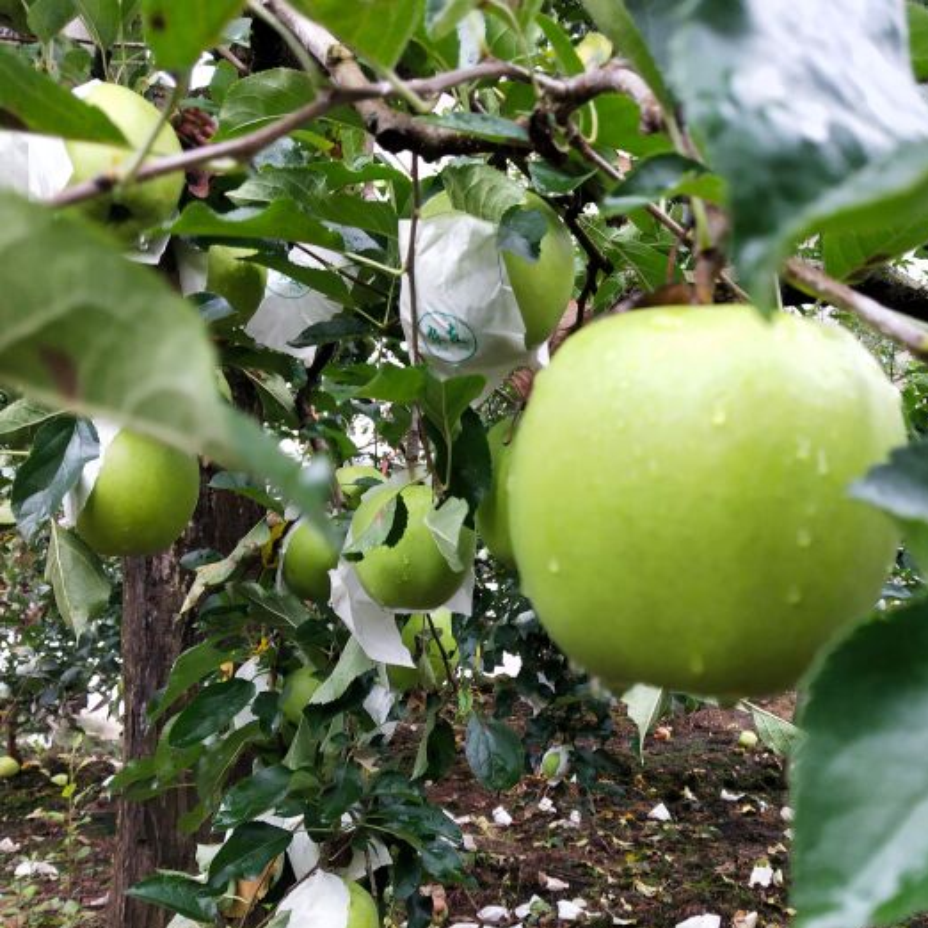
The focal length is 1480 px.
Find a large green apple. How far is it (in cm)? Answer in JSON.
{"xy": [703, 495], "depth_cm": 29.8}
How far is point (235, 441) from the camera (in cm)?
24.5
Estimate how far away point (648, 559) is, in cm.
30.2
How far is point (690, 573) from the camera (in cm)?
30.1
